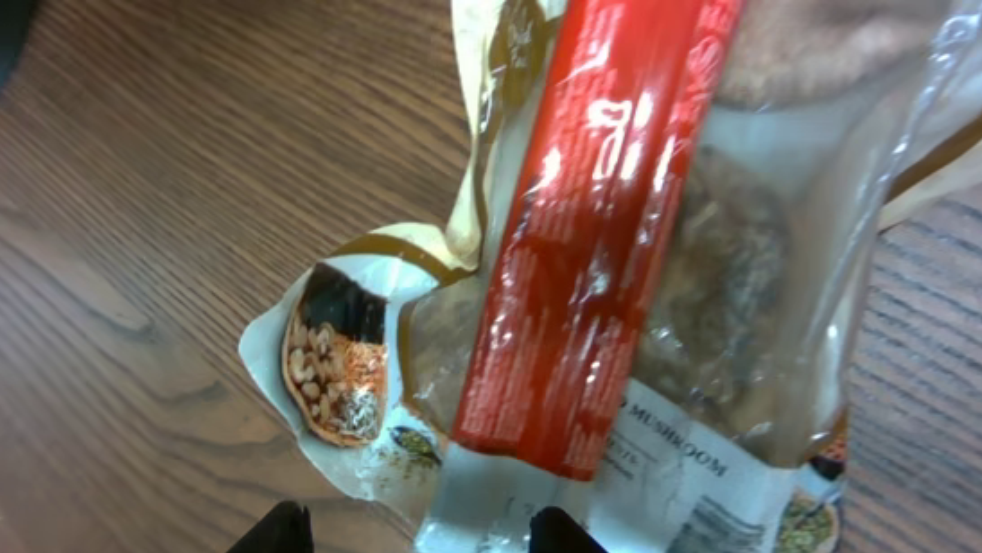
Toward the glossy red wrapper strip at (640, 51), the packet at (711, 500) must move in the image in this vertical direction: up.
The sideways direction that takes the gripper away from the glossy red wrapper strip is left.
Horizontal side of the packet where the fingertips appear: left
